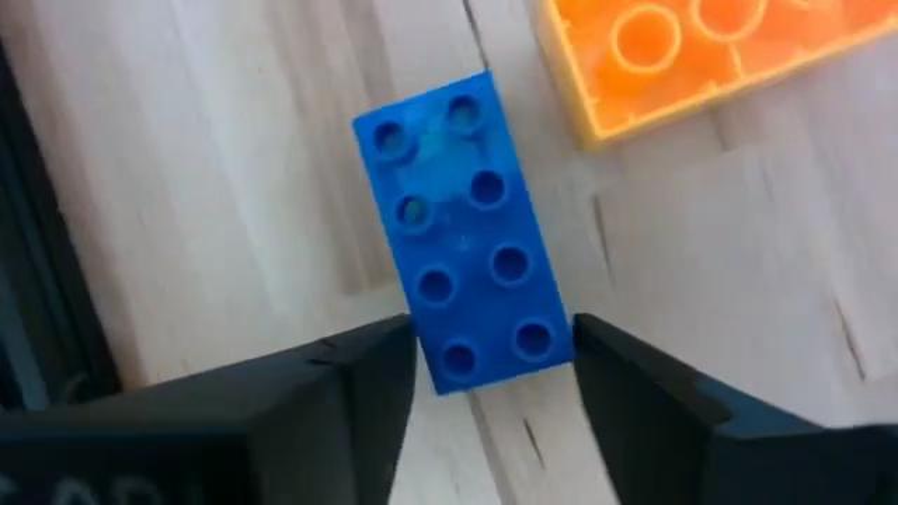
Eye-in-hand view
So how long's the blue block seen at 435,139 in inches? Reply in plain English.
=> Best guess, 2.1 inches.
how wide would u say the blue block seen at 435,139 is
Report lengths in inches. Reply in plain English.
=> Something like 1.1 inches.
